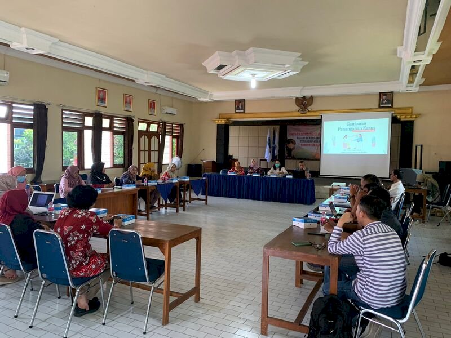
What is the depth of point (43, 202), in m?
3.730
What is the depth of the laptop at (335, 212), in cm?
358.7
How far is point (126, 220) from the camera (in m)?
3.112
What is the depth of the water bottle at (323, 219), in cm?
310.3
